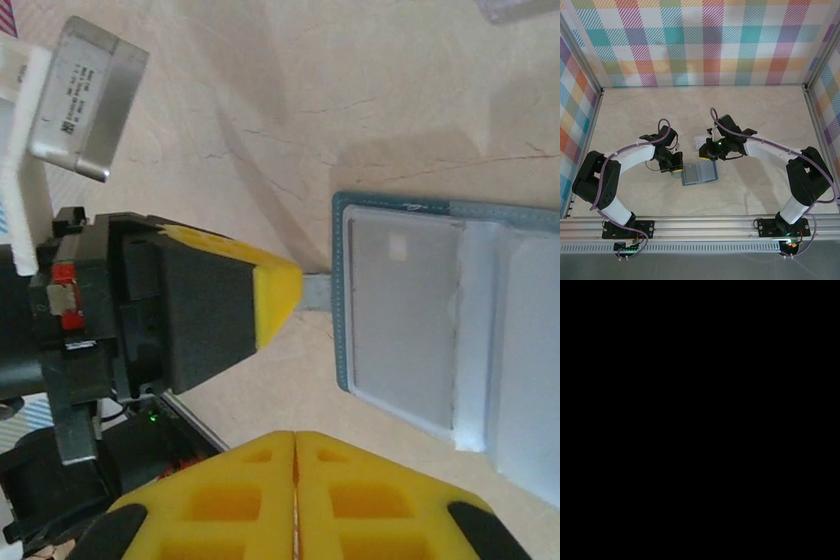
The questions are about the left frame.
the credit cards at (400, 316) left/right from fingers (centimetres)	5 right
